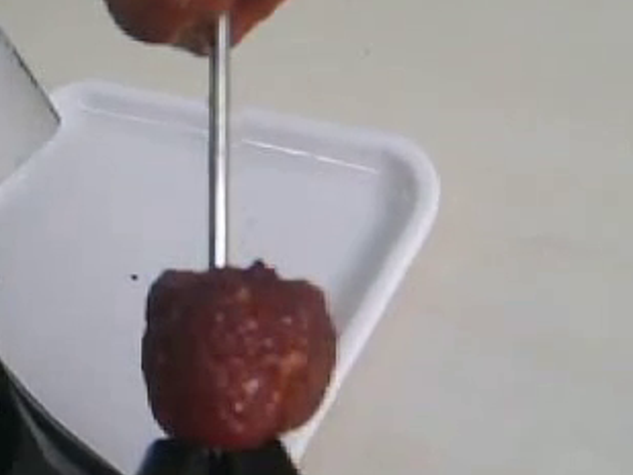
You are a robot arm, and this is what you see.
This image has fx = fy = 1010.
At what distance from the camera does the spot at pixel column 537, row 218 appear, in cm?
=> 30.2 cm
Range to the spot at pixel column 123, row 342, in cm?
=> 32.3 cm
Range to the spot at pixel column 392, row 295, in cm?
=> 30.0 cm
How far away from the viewer does the spot at pixel column 396, row 324 sit, in cm?
=> 29.4 cm
What's the 3D distance the spot at pixel column 558, row 72 to the spot at pixel column 64, row 287, in cm?
=> 18.0 cm
Is the camera more than 50 cm away from the spot at pixel column 64, row 287?
=> no
